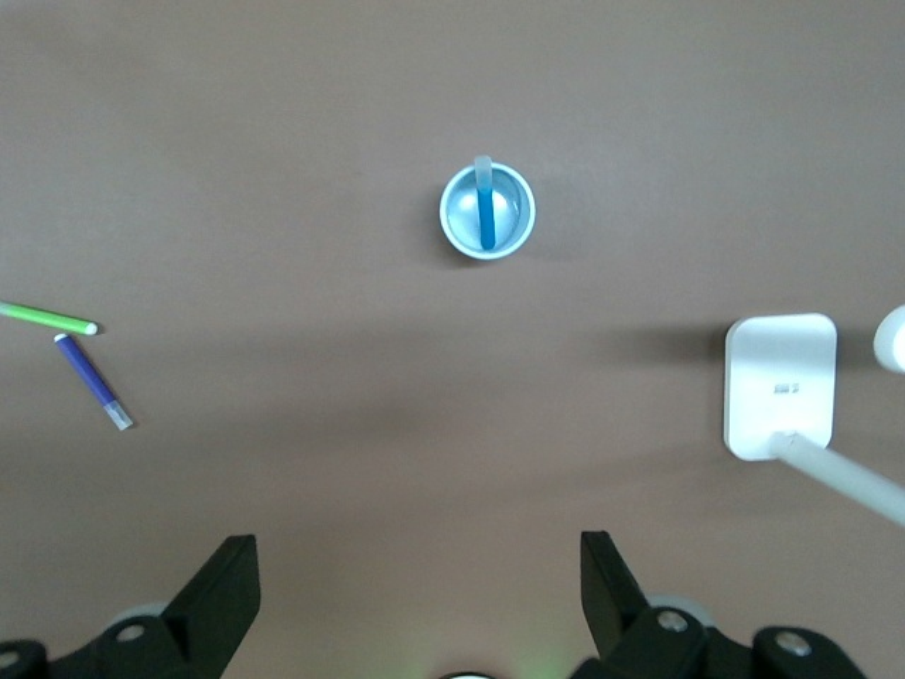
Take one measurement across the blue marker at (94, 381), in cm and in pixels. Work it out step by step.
Real size ≈ 13.4 cm
Endpoints: (59, 334), (128, 427)
Size in the image = √((128 - 59)² + (427 - 334)²) = 116 px
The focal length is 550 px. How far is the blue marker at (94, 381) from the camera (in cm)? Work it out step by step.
Distance = focal length × real size / size in the image = 550 × 13.4 / 116 = 63.5 cm
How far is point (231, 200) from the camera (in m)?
0.62
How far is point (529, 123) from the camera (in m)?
0.59
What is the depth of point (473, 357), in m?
0.64
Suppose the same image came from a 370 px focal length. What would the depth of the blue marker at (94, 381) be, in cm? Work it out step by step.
Distance = focal length × real size / size in the image = 370 × 13.4 / 116 = 42.7 cm
